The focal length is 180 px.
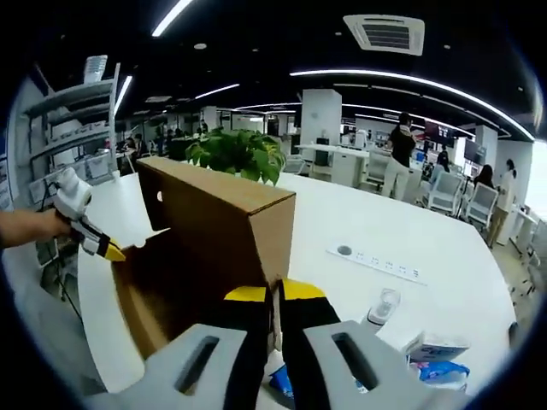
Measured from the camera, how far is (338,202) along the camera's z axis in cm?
74.2

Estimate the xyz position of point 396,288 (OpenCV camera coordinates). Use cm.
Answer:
(26.6, 19.0, 29.5)

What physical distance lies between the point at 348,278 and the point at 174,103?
656.5 cm

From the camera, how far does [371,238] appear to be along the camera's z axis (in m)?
0.482

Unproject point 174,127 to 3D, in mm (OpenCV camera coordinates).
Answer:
(-3309, -2457, 4956)

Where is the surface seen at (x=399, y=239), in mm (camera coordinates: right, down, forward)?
(399, 121, 467)

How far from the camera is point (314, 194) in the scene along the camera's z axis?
81.6 centimetres

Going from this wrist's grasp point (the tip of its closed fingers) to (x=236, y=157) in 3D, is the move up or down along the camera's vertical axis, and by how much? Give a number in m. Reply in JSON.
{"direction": "up", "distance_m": 0.203}

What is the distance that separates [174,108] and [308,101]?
4.391 m

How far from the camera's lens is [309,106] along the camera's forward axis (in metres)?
4.885

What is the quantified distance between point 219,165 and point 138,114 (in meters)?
6.267

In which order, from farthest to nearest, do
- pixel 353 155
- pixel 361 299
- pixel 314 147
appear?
pixel 314 147, pixel 353 155, pixel 361 299

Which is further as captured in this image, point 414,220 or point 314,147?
point 314,147

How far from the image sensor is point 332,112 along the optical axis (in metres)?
4.682

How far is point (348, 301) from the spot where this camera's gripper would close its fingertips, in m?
0.243

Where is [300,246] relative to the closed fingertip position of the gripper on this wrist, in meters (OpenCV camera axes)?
(0.055, 0.061, 0.327)

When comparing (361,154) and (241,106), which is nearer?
(361,154)

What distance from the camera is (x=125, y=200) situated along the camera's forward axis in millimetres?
684

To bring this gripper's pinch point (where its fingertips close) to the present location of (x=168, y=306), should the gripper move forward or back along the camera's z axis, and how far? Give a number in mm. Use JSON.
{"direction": "forward", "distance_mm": 114}

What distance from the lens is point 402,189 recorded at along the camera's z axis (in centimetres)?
210.8

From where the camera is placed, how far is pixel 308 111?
16.242ft

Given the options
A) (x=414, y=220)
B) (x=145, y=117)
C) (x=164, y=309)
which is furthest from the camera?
(x=145, y=117)

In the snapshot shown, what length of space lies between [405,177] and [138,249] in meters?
2.784

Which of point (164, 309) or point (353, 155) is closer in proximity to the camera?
point (164, 309)

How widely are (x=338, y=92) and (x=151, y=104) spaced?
6116 millimetres

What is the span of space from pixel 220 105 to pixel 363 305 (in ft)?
20.934

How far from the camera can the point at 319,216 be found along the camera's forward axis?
2.017ft
